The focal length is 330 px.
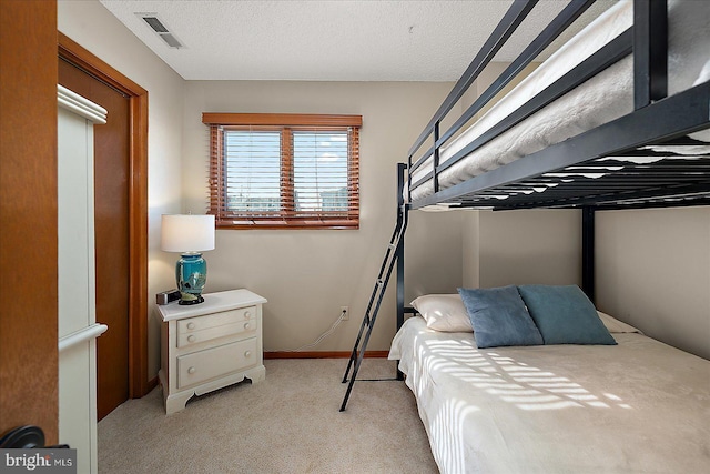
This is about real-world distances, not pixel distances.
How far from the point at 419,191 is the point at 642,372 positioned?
1389mm

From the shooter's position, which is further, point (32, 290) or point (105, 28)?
point (105, 28)

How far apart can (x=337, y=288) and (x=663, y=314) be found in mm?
2341

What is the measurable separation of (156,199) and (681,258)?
141 inches

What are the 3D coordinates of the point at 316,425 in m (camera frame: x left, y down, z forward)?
(0.24, 1.17, 2.04)

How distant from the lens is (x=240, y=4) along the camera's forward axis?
2004mm

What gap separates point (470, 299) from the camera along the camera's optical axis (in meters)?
2.10

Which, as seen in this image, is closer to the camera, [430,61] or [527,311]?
[527,311]

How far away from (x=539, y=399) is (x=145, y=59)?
3.21 metres

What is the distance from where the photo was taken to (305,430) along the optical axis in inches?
78.7

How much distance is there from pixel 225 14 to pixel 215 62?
2.25ft

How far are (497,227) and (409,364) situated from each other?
140cm

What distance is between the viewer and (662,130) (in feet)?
1.54

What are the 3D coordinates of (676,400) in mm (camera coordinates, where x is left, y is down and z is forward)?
(-1236, 628, 1271)

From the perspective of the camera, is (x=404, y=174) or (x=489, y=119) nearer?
(x=489, y=119)

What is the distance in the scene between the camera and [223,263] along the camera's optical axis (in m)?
3.05

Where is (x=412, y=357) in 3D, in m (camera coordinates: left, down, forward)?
(-0.36, 0.77, 2.09)

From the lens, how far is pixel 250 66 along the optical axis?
108 inches

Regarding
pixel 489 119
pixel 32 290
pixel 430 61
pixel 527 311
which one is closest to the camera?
pixel 32 290

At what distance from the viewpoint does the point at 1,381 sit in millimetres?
358

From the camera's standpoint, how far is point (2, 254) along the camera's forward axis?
0.36 m

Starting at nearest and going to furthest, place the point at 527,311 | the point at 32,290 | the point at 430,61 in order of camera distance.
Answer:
the point at 32,290 < the point at 527,311 < the point at 430,61

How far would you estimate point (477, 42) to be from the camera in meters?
2.42
